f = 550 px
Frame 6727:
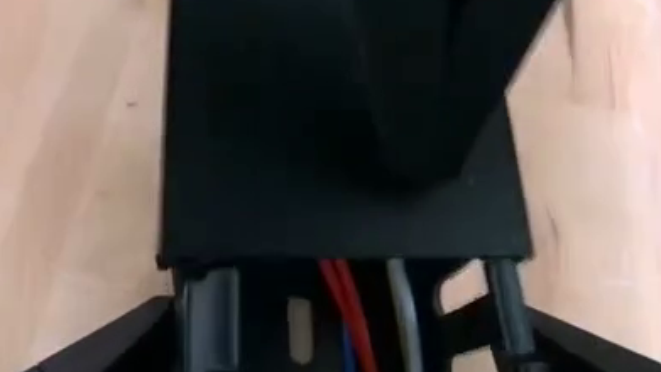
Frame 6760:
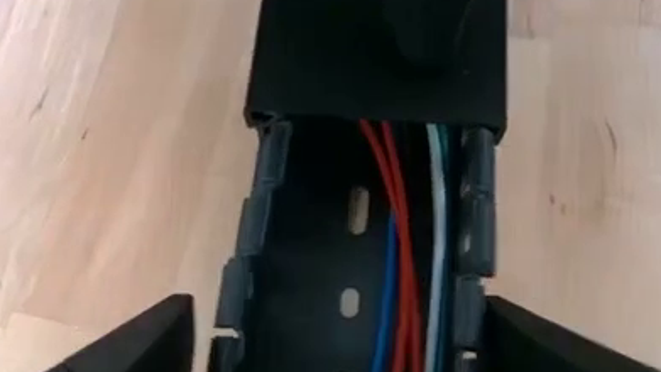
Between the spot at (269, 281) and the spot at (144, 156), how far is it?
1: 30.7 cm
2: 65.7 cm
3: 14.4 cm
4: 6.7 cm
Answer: 4
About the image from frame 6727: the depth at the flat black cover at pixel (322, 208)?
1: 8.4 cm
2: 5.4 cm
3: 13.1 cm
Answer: 1
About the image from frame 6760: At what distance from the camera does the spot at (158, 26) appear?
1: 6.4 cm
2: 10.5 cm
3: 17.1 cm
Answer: 3
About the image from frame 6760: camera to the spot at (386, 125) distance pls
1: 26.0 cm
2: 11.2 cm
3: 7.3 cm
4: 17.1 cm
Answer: 2
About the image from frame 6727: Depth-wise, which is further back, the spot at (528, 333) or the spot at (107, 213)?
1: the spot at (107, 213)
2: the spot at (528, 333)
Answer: 1
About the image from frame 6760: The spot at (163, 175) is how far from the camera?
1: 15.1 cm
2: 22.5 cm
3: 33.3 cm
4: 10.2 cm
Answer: 1
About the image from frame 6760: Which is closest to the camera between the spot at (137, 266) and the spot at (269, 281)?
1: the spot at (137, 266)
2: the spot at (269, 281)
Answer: 2
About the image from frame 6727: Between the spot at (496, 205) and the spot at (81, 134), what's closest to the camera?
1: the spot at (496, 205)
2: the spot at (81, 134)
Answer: 1
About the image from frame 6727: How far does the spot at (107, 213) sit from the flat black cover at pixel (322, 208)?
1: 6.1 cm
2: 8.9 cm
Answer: 1
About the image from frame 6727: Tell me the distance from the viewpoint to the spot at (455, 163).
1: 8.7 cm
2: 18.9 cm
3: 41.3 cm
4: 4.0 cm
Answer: 1
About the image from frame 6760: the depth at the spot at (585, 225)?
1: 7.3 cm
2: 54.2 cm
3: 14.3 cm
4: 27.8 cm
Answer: 3
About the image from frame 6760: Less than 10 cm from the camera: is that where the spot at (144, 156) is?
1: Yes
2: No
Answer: 2
